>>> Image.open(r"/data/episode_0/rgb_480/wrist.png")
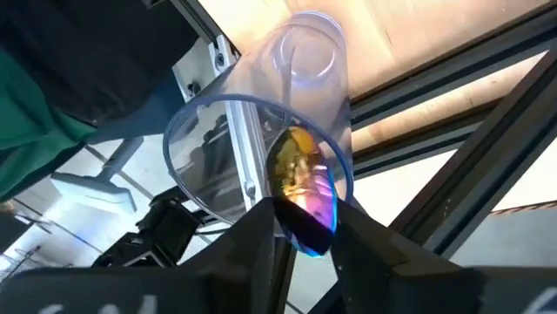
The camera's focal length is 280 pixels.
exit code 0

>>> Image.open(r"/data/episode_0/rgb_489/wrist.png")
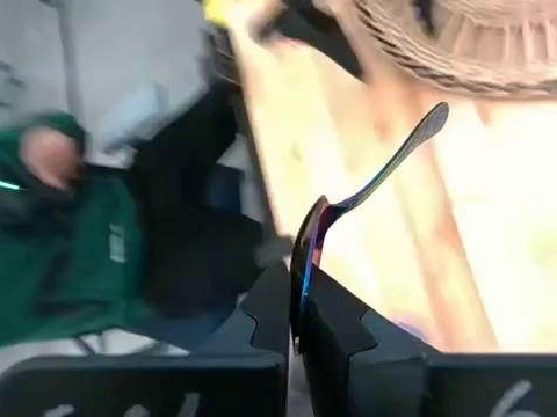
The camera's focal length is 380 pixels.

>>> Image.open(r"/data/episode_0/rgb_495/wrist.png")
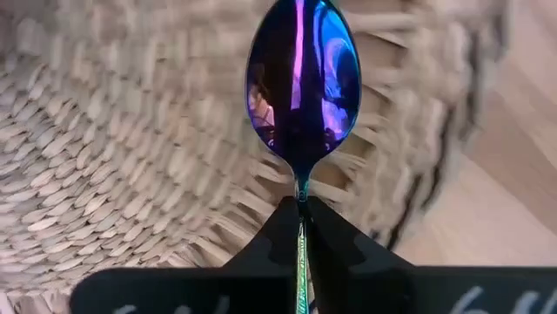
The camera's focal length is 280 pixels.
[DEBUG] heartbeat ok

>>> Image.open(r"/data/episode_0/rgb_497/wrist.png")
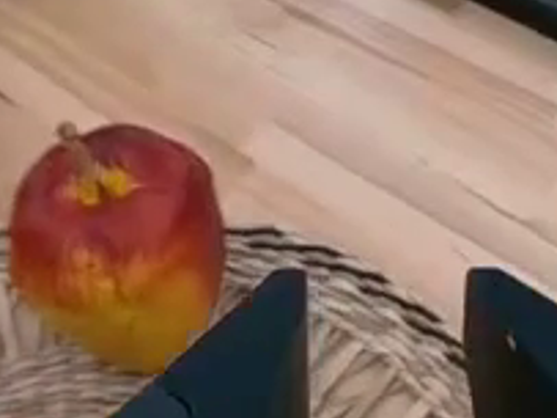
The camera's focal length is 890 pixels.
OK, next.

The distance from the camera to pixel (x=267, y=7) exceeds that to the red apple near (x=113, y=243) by 0.191 metres.
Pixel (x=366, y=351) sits 0.348 metres from the camera.
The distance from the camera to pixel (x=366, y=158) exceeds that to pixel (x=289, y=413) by 0.325 metres.
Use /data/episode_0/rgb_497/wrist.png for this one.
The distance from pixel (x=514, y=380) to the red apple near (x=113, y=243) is 0.211 metres.
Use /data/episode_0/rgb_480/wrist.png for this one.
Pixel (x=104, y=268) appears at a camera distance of 0.035 metres.
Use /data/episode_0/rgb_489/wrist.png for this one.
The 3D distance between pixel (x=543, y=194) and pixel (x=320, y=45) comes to 0.225 metres.
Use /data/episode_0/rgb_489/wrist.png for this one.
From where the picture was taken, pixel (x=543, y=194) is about 0.322 metres away.
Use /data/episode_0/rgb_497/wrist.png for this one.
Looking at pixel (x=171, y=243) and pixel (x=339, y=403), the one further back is pixel (x=339, y=403).
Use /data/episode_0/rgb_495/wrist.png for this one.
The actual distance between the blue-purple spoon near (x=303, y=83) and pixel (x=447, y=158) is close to 0.060 metres.
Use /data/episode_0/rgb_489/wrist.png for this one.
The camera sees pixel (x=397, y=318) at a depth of 0.383 metres.
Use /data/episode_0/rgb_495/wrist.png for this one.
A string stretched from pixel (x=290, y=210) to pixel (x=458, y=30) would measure 0.079 metres.
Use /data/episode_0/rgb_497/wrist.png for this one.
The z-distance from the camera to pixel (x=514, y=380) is 0.086 metres.
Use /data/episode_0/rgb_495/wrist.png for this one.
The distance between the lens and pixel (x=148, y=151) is 0.105 metres.
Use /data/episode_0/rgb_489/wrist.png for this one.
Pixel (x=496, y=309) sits 0.336 metres from the camera.
